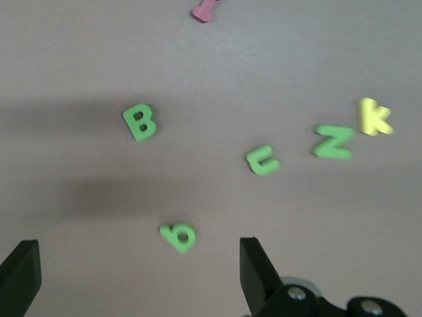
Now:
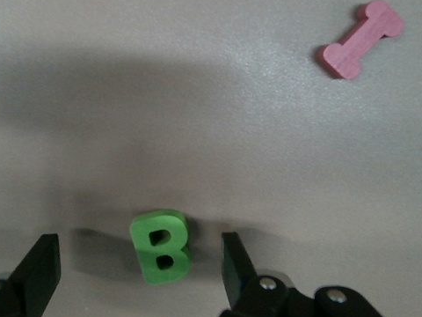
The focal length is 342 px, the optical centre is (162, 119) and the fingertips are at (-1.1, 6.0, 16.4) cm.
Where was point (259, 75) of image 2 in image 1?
[169, 29]
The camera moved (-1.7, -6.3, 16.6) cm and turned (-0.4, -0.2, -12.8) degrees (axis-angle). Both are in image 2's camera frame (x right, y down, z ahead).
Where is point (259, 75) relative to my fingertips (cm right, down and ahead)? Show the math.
Same point in image 1: (169, 29)
Lens distortion: small
Without the rotation = (169, 29) rotated by (0.4, 0.2, 12.8) degrees = (190, 30)
Parallax in x = 190 - 259 = -69 px
Pixels from centre = 190 - 162 = 28 px
Depth = (focal length · move right - pixels from centre · move ahead) / parallax = (342 · (-1.7) - 28 · 16.6) / (-69) = (-581.4 - 464.8) / (-69) = -1046.2 / (-69) = 15.2 cm
Right of the camera = (x - centre x) · depth / focal length = (259 - 162) · 15.2 / 342 = 4.3 cm
Down from the camera = (y - centre y) · depth / focal length = (75 - 119) · 15.2 / 342 = -2.0 cm
Offset = (right, down, depth) - fingertips = (4.3, -2.0, 15.2) - (-1.1, 6.0, 16.4) = (5.4, -8.0, -1.2) cm
Between the fingers? no
